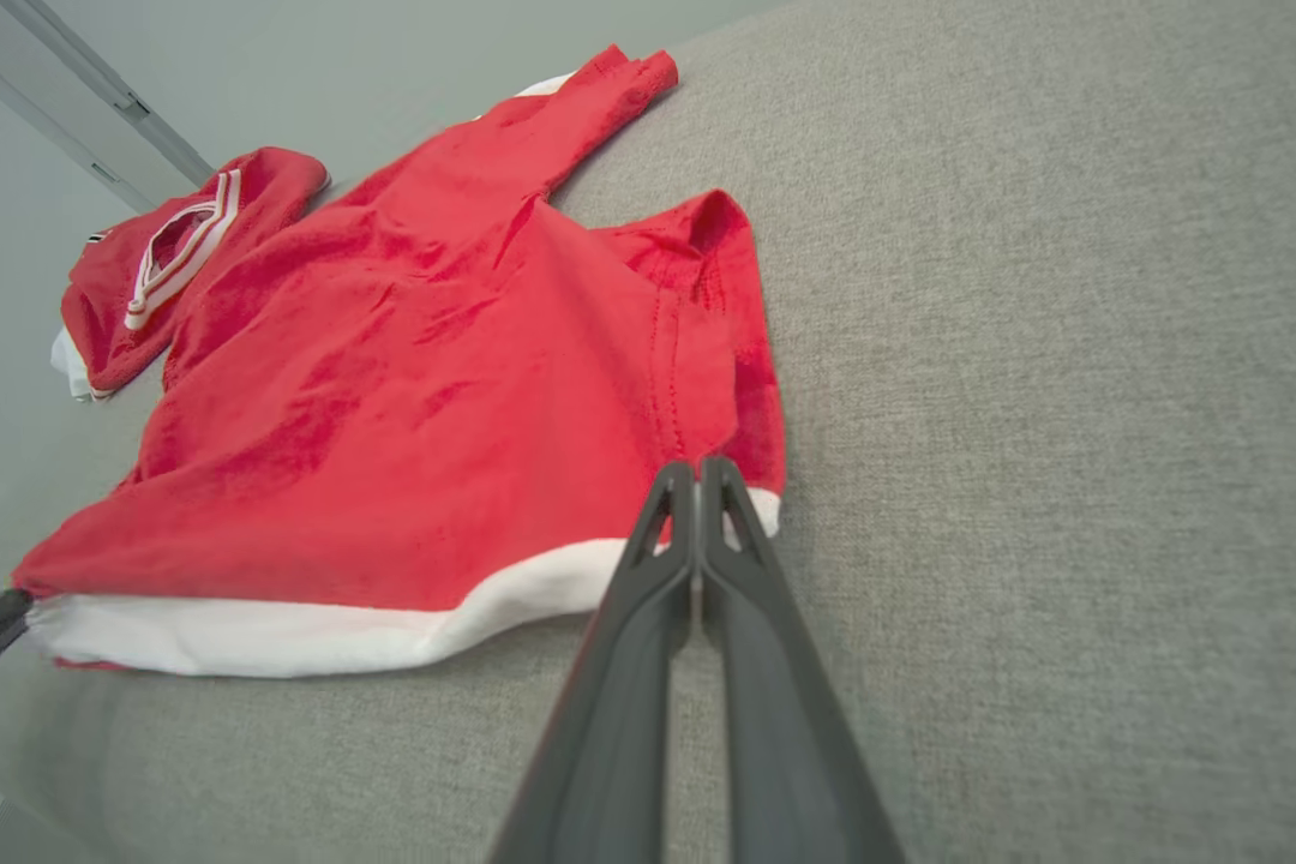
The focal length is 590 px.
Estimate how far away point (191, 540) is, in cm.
19.6
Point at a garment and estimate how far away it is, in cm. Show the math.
Pixel: (144, 265)
Edges: (53, 365), (274, 148)
Apparent span = sqrt((274 - 53)^2 + (365 - 148)^2) = 310 px
Real span ≈ 24.0 cm
Distance from the camera = focal length * real span / apparent span = 590 * 24.0 / 310 = 45.7 cm
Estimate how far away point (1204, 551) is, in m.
0.096
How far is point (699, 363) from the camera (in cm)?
13.2
